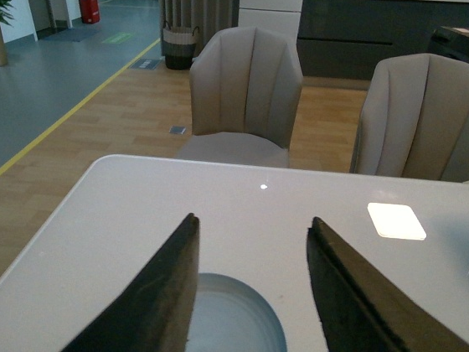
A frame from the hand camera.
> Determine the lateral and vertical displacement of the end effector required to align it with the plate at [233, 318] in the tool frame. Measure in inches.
right: 0.2in, then down: 13.0in
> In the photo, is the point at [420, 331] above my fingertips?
no
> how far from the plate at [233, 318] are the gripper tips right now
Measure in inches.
15.0in
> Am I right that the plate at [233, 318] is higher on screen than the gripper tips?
no
